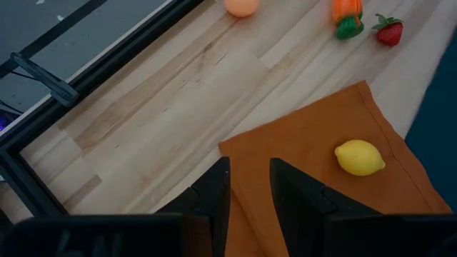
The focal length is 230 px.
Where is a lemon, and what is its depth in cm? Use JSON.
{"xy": [358, 154], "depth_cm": 27.4}
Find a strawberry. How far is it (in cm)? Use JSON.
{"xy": [389, 28], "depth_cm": 33.1}
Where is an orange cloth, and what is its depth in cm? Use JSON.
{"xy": [300, 138], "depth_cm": 30.8}
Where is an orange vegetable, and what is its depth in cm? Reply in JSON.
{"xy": [341, 13], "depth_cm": 33.2}
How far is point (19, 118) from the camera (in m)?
0.30
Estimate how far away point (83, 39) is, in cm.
128.2
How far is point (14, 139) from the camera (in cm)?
29.1
